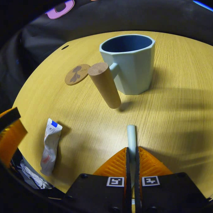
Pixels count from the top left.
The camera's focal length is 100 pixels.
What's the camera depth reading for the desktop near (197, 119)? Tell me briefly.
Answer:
Depth: 0.114 m.
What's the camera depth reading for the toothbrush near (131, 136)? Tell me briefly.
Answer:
Depth: 0.138 m.
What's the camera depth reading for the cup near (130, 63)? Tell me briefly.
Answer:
Depth: 0.105 m.
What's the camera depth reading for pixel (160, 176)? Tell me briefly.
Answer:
Depth: 0.051 m.
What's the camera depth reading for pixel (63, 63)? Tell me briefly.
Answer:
Depth: 0.342 m.
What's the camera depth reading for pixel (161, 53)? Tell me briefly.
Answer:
Depth: 0.210 m.
